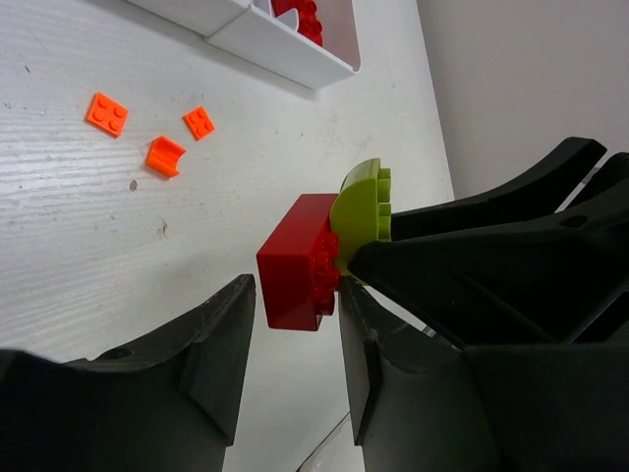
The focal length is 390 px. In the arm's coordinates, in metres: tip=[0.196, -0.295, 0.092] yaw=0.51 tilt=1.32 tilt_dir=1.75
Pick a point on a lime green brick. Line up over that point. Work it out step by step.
Lime green brick: pixel (361, 210)
Where the gripper would land: (301, 283)
Error right in the picture ≈ 0.009 m
Error up in the picture ≈ 0.027 m
Picture right, in the arm's axes = (cos(yaw), sin(yaw)) = (cos(0.51), sin(0.51)) = (0.873, 0.488)
Picture up, in the arm's axes = (-sin(yaw), cos(yaw)) = (-0.488, 0.873)
Move = error right × picture right + error up × picture up = 0.009 × (0.873, 0.488) + 0.027 × (-0.488, 0.873) = (-0.005, 0.028) m
New position = tip + move = (0.196, -0.295) + (-0.005, 0.028) = (0.191, -0.267) m
Distance to move = √((-0.005)² + 0.028²) = 0.028 m
Lined up before the move (within 0.02 m)? 0.028 ≥ 0.02, so no
